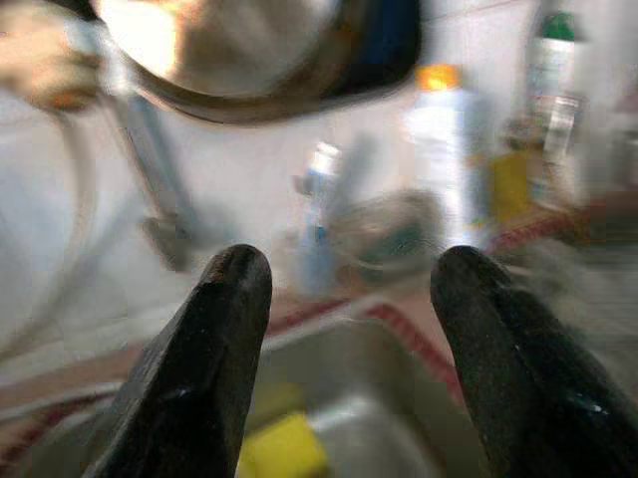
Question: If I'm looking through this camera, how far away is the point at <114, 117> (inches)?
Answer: Approximately 15.3 in

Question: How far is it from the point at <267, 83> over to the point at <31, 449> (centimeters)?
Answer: Approximately 41.5 cm

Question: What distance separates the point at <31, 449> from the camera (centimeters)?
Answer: Approximately 38.2 cm

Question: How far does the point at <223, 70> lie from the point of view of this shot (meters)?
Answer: Approximately 0.370 m

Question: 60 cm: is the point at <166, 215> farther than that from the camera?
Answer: Nope

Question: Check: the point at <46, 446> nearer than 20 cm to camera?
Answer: Nope

